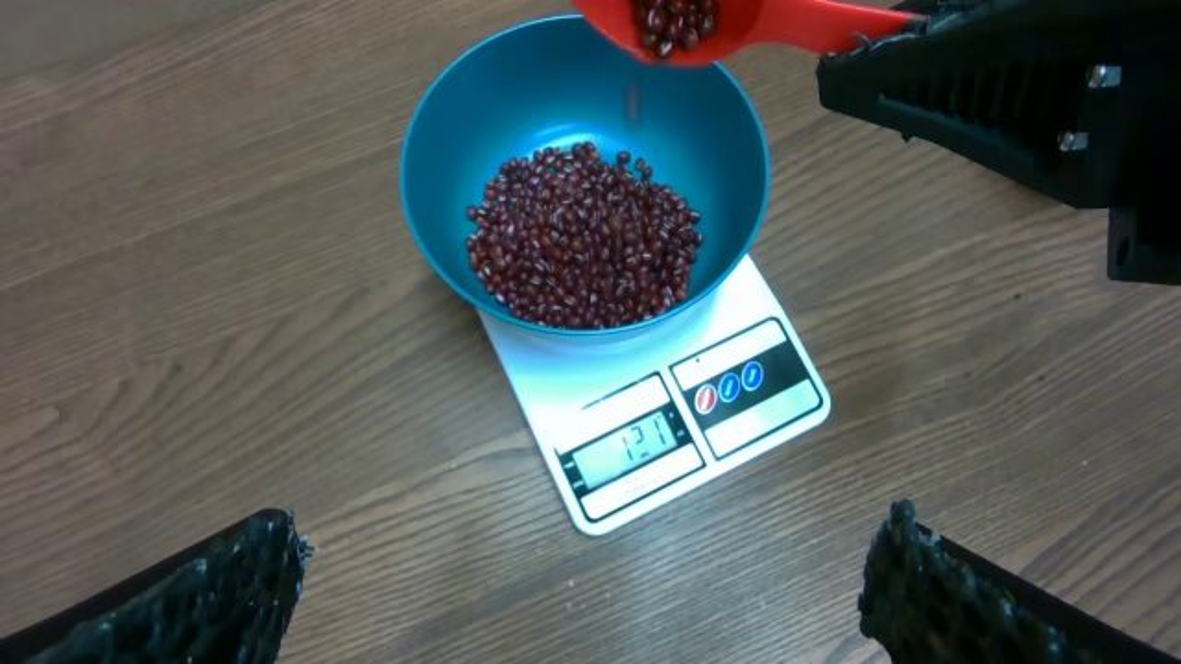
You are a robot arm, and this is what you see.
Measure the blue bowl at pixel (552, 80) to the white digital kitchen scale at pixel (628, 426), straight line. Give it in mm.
Looks like 191 mm.
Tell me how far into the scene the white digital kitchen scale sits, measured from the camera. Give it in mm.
Its depth is about 317 mm.
